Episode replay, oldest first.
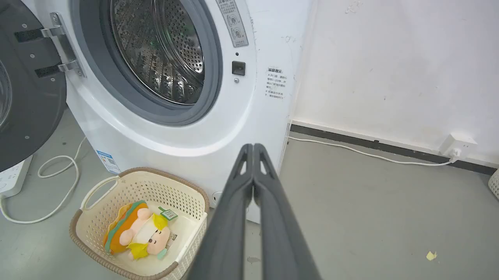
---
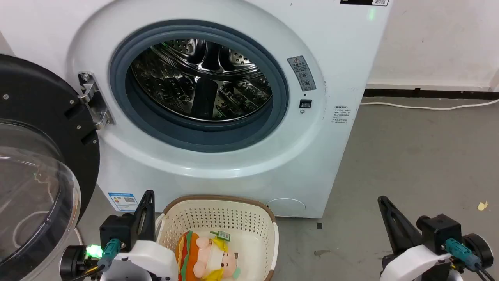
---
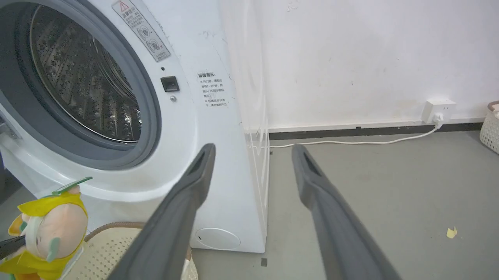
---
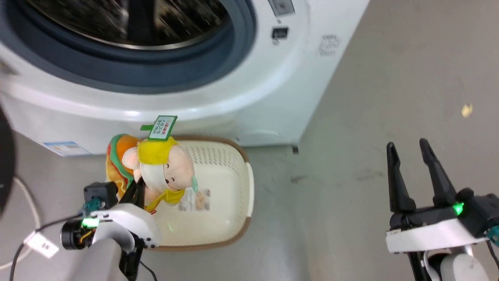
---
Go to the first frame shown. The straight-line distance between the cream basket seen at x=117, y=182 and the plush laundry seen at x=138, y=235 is 6.5 inches.
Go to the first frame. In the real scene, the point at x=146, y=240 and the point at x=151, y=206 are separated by 6.1 inches, point to point.
